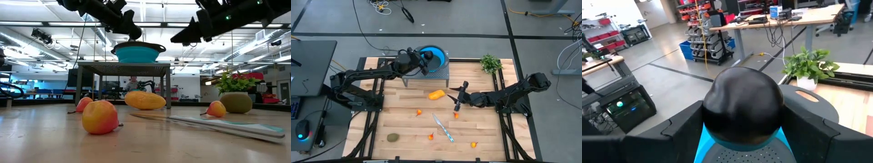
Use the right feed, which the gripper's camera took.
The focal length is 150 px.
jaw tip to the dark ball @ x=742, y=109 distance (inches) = 1
